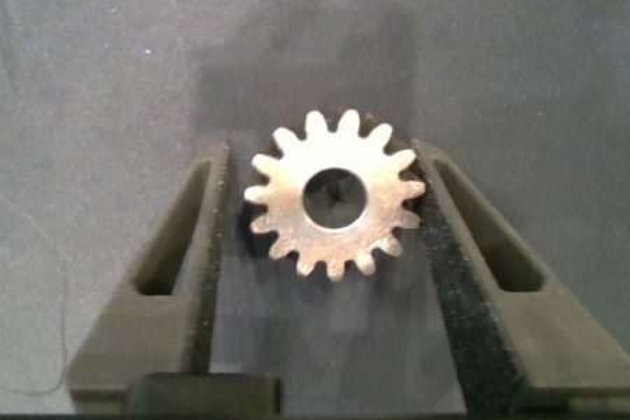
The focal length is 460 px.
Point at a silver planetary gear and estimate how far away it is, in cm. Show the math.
Pixel: (329, 150)
Endpoints: (323, 260), (348, 111)
Apparent size = sqrt((348 - 323)^2 + (260 - 111)^2) = 151 px
Actual size ≈ 3.8 cm
Depth = focal length * actual size / apparent size = 460 * 3.8 / 151 = 11.6 cm
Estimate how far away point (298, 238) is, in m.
0.12
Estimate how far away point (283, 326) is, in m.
0.14
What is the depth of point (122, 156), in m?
0.13
